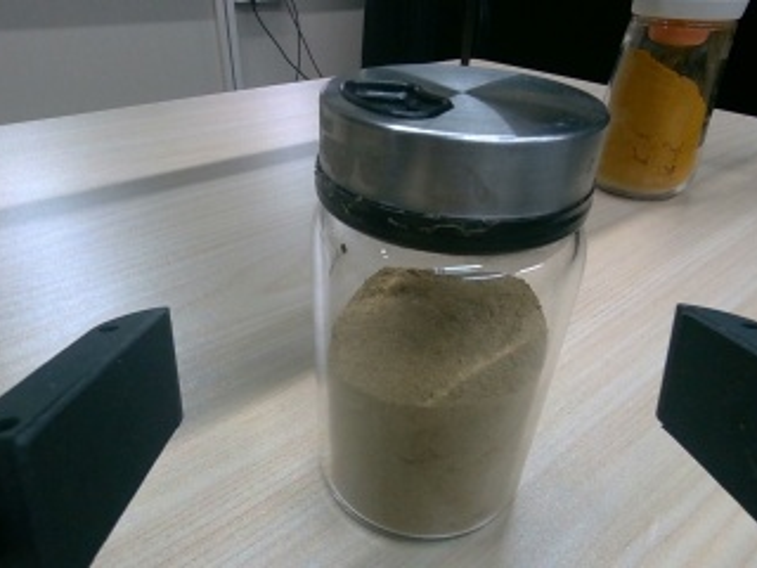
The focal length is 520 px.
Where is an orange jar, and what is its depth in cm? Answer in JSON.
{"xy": [668, 100], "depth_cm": 38.3}
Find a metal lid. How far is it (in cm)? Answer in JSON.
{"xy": [464, 157], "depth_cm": 10.7}
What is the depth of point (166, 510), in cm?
18.1
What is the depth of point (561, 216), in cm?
11.9
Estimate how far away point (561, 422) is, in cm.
22.0
